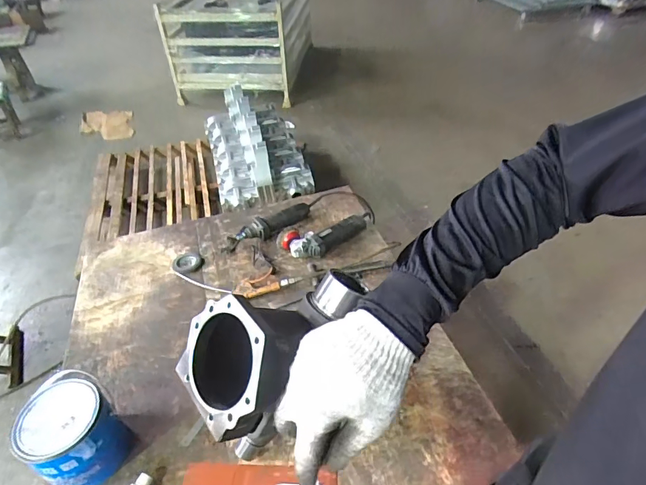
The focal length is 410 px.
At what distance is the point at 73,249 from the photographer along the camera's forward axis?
7.535 ft

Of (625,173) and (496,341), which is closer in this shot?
(625,173)

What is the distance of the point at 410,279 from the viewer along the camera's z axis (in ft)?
1.104

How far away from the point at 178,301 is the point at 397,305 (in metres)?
0.998

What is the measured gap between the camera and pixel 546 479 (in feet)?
1.168

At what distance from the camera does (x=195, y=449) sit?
869mm

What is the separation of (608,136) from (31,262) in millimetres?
2437

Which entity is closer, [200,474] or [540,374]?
[200,474]

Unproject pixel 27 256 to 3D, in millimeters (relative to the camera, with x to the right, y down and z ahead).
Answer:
(-1497, 71, 2104)

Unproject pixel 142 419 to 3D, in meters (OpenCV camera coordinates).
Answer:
(-0.403, 0.394, 0.931)

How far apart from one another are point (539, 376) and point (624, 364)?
1.397m

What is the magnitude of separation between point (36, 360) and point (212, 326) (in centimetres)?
143.4

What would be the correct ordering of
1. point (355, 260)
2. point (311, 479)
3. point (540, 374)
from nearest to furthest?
point (311, 479)
point (355, 260)
point (540, 374)

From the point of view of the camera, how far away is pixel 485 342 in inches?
61.64

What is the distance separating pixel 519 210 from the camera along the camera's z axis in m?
0.351

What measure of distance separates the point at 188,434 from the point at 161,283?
1.648ft

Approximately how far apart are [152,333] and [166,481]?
39.8 cm

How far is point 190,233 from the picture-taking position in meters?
1.432

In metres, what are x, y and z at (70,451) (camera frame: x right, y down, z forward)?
(-0.456, 0.378, 0.756)

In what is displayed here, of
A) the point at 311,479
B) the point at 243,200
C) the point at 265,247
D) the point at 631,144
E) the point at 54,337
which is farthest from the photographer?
the point at 243,200

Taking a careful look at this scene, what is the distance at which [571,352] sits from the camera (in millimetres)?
1517

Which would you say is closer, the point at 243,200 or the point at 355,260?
the point at 355,260

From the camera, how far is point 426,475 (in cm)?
82.3
